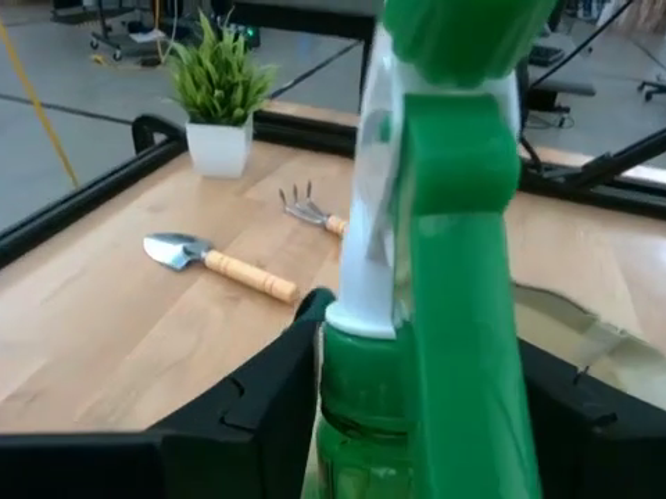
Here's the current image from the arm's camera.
Q1. Which of the surface at (74, 60) and the surface at (335, 266) is at the greater distance from the camera?
A1. the surface at (74, 60)

Q2. Tell me the distance from the viewpoint to the surface at (497, 126).
A2. 0.066 meters

Q3. Determine whether the surface at (74, 254) or the surface at (322, 438) is closer to the camera.
A3. the surface at (322, 438)

Q4. Tell me the distance from the camera to the surface at (609, 144).
A4. 3.079 meters

Q5. Is the surface at (64, 125) nearer than 1.8 meters to the camera or not?
A5. no

Q6. The surface at (609, 144) is how far from the surface at (74, 60)?
A6. 4.497 meters

